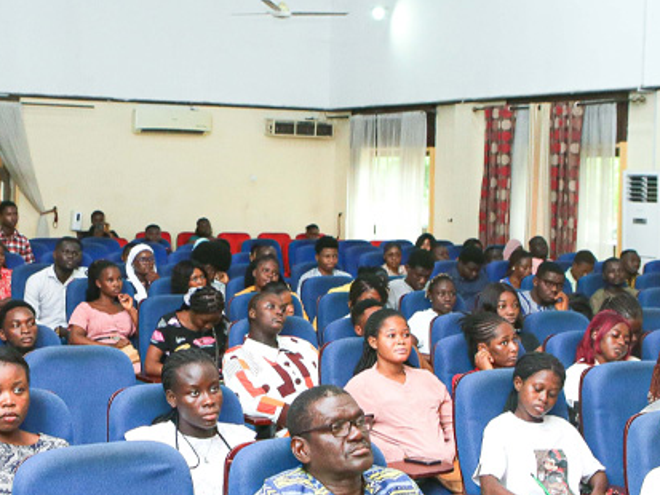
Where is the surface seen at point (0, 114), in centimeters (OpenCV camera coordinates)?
(-439, -178, 1613)

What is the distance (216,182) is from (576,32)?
19.6 ft

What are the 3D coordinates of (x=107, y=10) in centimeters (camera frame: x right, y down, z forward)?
(-305, -326, 1672)

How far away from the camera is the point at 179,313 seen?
257 inches

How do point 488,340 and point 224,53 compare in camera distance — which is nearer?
point 488,340

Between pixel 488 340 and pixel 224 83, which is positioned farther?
pixel 224 83

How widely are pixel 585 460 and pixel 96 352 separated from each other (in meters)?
2.10

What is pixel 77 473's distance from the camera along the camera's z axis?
3.22 meters

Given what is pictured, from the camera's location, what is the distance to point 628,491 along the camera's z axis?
405cm

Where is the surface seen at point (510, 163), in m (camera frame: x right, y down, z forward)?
(2.14, -1.00, 15.01)

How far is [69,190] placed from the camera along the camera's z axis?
659 inches

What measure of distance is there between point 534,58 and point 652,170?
7.30ft

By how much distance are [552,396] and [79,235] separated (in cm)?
1181

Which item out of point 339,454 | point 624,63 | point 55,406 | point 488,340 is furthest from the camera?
point 624,63

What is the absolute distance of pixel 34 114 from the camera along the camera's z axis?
16.4 m

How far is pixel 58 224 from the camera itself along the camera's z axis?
16654 mm

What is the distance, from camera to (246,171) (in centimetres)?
1800

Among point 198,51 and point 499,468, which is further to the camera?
point 198,51

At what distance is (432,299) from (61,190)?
9.36m

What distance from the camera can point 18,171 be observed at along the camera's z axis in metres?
16.3

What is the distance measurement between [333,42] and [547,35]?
4679 mm

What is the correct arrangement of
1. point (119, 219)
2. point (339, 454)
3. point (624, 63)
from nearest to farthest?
1. point (339, 454)
2. point (624, 63)
3. point (119, 219)

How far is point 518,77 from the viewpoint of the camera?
48.4 ft
